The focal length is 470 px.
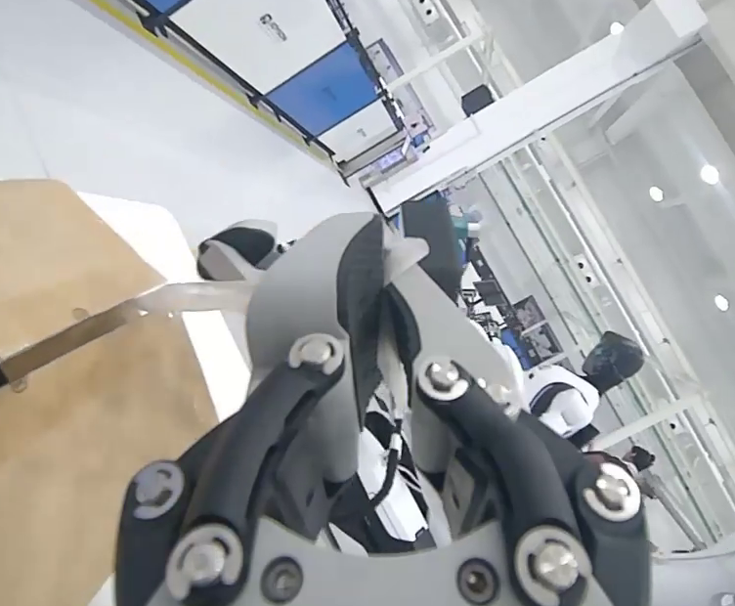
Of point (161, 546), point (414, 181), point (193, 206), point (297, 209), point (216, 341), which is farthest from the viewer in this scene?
point (414, 181)

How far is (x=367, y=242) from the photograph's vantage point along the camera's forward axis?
11.4 centimetres

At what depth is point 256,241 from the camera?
0.989 feet

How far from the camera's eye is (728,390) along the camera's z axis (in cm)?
599.9

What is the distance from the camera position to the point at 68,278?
0.303 m

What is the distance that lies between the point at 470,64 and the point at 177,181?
219.61 inches

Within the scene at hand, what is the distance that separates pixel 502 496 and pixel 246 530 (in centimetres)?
3.7

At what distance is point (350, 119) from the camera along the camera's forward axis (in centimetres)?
496.5

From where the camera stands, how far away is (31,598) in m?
0.225

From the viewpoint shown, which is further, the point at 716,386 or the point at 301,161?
the point at 716,386

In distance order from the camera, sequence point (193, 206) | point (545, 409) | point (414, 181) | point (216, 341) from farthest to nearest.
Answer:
1. point (414, 181)
2. point (193, 206)
3. point (545, 409)
4. point (216, 341)

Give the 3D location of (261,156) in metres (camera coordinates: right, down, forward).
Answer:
(-0.812, -1.122, 3.503)

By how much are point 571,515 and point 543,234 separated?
7.499 metres

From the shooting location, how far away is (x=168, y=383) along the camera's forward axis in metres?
0.360

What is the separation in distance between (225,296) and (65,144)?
1740mm

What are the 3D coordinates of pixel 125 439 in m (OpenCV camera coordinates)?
(-0.155, 0.087, 0.310)

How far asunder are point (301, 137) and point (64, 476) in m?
5.152

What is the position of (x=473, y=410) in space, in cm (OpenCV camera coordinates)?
(1.9, 1.9, 8.3)

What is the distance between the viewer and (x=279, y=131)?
434.1 centimetres

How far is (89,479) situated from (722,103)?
19.836ft

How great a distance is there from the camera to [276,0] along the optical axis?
2.919m

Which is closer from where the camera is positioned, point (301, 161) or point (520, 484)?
point (520, 484)
